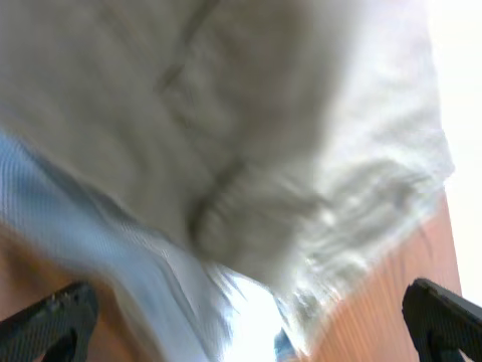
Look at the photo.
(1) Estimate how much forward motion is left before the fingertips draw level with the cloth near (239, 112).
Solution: 6.8 centimetres in the pointing direction.
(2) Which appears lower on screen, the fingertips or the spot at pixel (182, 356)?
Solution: In the 2D image, the spot at pixel (182, 356) appears lower than the fingertips.
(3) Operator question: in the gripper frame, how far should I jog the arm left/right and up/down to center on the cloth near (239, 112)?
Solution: It's 0.5 centimetres left and 3.7 centimetres up in the gripper's frame.
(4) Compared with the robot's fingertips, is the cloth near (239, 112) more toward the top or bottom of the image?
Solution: The cloth near (239, 112) is closer to the top edge than the robot's fingertips.
